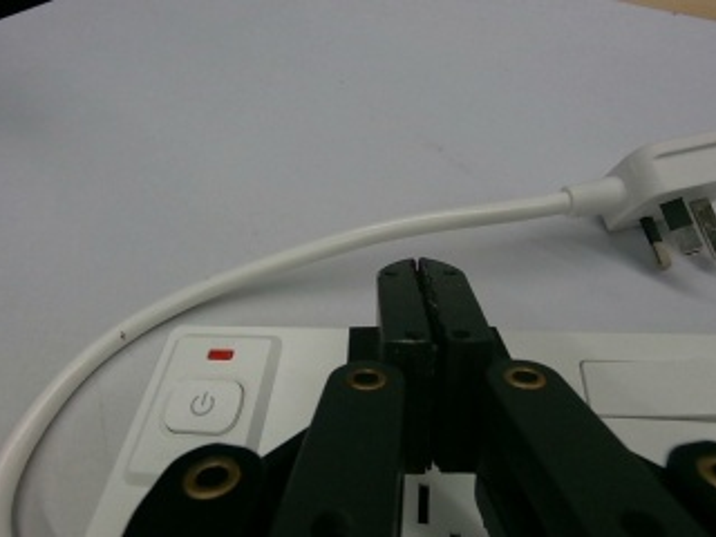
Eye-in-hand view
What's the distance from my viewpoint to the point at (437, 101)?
approx. 9.2 inches

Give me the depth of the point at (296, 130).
approx. 9.1 inches

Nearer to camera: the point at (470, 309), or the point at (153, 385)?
the point at (470, 309)

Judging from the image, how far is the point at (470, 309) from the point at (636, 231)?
approx. 4.5 inches

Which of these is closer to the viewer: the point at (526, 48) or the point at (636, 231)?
the point at (636, 231)

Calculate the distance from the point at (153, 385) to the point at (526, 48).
approx. 9.7 inches

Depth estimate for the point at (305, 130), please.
approx. 9.1 inches

